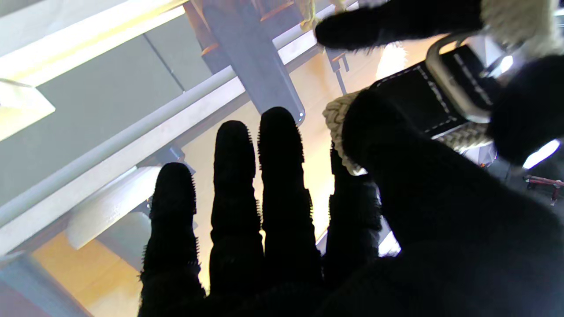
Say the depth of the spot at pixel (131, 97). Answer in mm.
314
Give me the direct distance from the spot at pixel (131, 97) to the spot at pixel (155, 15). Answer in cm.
11.3
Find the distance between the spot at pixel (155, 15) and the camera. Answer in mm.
312
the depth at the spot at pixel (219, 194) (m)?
0.114
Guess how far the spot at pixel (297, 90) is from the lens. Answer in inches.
17.6
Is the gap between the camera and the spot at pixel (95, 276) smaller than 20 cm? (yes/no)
No
